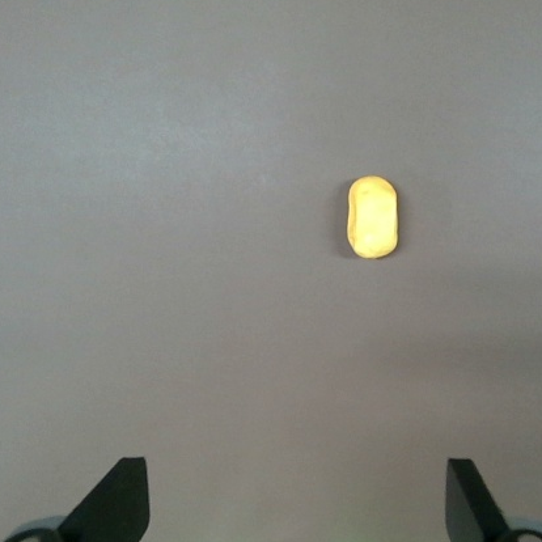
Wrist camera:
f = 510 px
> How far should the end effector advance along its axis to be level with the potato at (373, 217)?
The potato at (373, 217): 15.8 inches.
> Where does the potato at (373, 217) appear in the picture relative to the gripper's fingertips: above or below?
The potato at (373, 217) appears above the gripper's fingertips in the picture.
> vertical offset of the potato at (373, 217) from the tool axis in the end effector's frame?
Move the gripper 4.6 inches up.
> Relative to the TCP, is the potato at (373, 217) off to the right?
yes
